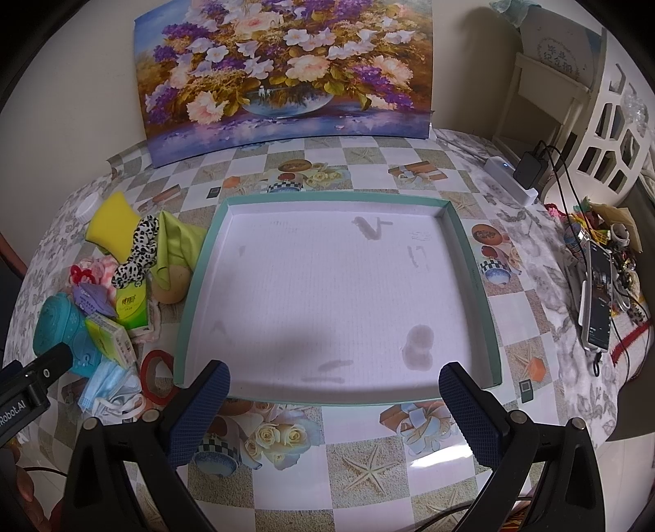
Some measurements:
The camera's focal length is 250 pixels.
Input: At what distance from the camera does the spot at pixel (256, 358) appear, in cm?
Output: Roughly 21.8 centimeters.
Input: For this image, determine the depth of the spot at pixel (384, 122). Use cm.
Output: About 40.3 centimeters.
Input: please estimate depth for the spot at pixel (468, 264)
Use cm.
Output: Maybe 25.2 centimeters.
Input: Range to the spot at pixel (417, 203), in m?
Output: It's 0.294 meters away.
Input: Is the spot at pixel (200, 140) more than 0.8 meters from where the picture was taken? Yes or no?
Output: no
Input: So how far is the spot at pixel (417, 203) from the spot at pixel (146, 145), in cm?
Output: 59.4 centimeters
